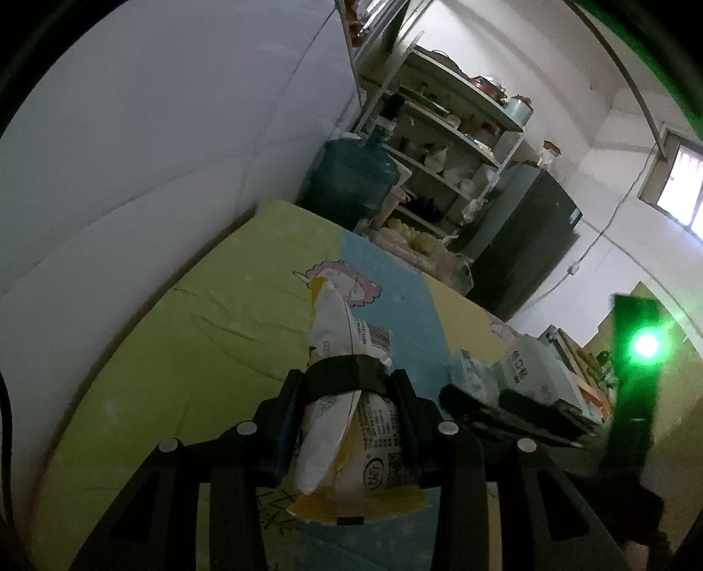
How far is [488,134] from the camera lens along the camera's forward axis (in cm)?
157.6

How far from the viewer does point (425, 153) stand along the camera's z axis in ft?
5.25

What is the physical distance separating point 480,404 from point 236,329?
160 mm

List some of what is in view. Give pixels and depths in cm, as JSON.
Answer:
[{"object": "yellow-and-white snack bag", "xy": [352, 439], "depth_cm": 8.3}]

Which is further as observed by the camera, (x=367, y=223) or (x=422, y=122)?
(x=422, y=122)

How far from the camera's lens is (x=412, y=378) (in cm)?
20.3

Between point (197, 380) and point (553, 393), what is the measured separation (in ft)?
0.84

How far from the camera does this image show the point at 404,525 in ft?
0.35

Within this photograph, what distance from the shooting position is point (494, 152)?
5.281 ft

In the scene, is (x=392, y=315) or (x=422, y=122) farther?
(x=422, y=122)

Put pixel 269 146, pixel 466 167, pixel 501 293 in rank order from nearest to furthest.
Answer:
pixel 269 146 < pixel 466 167 < pixel 501 293

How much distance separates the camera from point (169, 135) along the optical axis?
0.09m

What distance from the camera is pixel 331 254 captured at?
0.29 metres

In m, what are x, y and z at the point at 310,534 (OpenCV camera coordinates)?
(-0.017, 0.104, 0.089)

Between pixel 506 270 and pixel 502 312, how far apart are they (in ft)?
1.44

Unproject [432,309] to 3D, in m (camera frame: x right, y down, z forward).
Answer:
(0.099, 0.003, 0.308)

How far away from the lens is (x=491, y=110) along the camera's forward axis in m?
1.34
